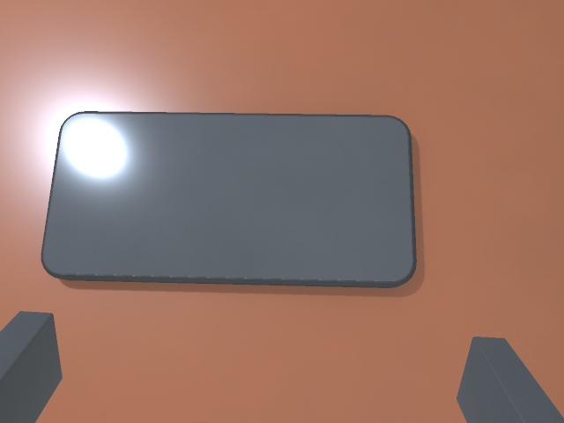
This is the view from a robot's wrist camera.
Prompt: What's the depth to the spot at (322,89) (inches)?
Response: It's roughly 8.0 inches from the lens.

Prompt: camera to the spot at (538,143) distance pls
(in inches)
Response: Estimated at 7.7 inches.

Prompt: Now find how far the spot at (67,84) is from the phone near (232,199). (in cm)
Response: About 9.3 centimetres.

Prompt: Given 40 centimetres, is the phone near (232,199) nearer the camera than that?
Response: yep

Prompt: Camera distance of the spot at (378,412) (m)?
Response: I'd say 0.172 metres.

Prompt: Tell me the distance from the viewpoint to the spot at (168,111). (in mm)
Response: 202 millimetres or so.

